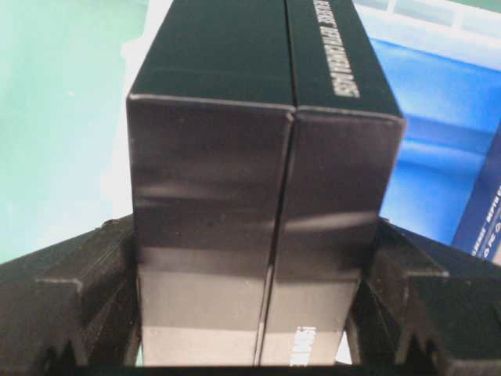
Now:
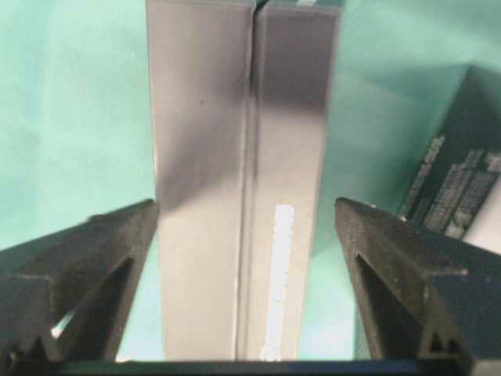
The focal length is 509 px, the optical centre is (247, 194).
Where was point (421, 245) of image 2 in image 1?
on the gripper
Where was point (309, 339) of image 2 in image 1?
out of view
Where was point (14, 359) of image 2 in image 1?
on the gripper
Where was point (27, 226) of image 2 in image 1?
out of view
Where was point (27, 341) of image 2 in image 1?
on the gripper
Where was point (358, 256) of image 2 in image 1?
on the gripper
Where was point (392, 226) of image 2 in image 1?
on the gripper
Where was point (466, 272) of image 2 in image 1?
on the gripper
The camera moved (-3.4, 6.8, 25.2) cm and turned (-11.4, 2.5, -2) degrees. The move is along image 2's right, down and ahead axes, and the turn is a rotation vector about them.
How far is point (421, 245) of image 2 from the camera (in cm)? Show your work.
Same point in image 1: it moves with the camera, so can't triangulate
Depth ≈ 10.8 cm
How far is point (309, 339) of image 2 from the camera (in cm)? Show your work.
Same point in image 1: out of view, so can't triangulate
Depth ≈ 30.4 cm
